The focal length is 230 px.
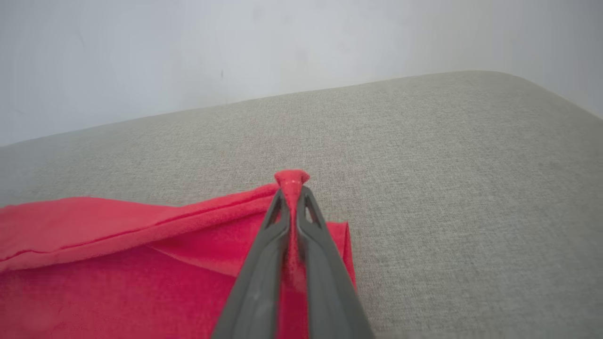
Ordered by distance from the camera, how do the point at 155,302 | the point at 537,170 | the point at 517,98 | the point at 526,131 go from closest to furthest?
the point at 155,302
the point at 537,170
the point at 526,131
the point at 517,98

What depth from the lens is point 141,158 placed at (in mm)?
249

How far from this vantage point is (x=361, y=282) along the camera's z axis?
125 mm

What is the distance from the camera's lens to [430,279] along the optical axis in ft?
0.396

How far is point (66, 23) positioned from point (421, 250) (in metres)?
0.730

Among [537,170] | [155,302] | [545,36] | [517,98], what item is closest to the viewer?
[155,302]

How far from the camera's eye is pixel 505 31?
433 millimetres

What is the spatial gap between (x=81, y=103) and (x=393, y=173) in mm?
747

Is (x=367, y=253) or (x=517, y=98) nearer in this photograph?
(x=367, y=253)

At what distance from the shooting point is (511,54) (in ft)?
1.507

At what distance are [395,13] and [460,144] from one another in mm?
375

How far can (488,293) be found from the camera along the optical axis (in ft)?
0.369

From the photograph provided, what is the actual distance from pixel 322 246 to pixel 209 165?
0.586 ft

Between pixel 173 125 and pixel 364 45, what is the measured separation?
39.5 cm

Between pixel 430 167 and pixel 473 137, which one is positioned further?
pixel 473 137

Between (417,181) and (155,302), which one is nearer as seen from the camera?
(155,302)

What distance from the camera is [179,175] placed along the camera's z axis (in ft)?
0.702

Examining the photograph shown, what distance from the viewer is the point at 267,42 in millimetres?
462

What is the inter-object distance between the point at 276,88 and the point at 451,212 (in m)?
0.470

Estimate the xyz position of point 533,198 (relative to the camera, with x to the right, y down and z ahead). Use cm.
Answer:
(15.5, 0.9, 14.6)

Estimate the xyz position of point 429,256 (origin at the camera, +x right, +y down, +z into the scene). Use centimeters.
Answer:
(7.4, 4.1, 12.9)

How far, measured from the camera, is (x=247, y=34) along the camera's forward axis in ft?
1.486

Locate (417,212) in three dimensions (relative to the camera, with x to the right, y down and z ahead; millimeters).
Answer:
(76, 17, 150)
